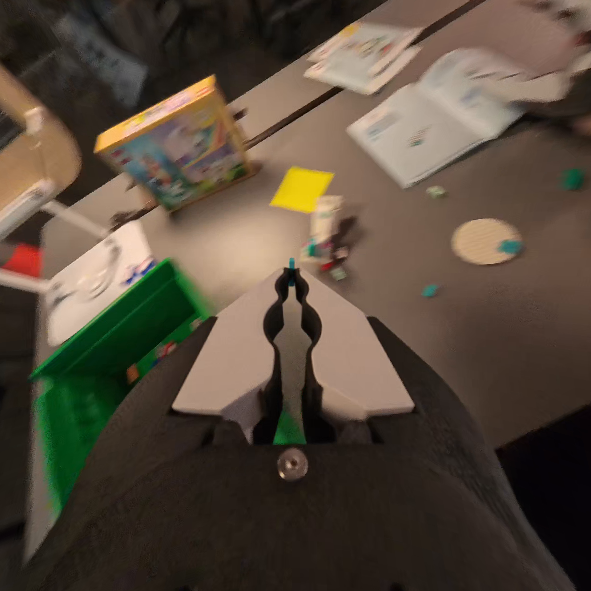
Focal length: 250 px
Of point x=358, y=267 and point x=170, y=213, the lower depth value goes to point x=358, y=267.
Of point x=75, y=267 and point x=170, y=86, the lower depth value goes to point x=75, y=267.
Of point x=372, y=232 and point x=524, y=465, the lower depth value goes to point x=524, y=465.
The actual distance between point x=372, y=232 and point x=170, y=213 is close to 389 millimetres.
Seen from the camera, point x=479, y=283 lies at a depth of 291 millimetres.
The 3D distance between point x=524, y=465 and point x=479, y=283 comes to 190 millimetres.
